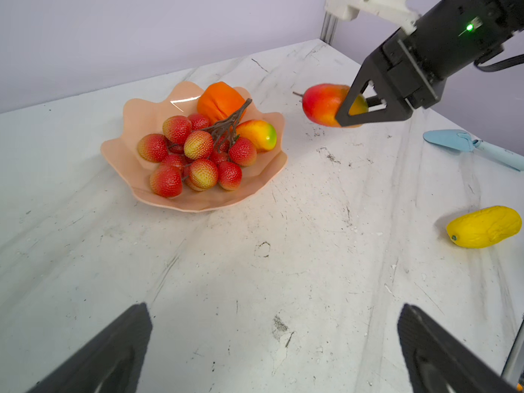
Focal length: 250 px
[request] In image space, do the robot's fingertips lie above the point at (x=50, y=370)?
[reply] Yes.
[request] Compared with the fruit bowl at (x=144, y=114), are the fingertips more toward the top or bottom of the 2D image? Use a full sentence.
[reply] The fingertips are nearer the bottom of the 2D image than the fruit bowl at (x=144, y=114).
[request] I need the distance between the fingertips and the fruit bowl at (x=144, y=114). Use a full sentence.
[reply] From the fingertips, the distance to the fruit bowl comes to 385 millimeters.
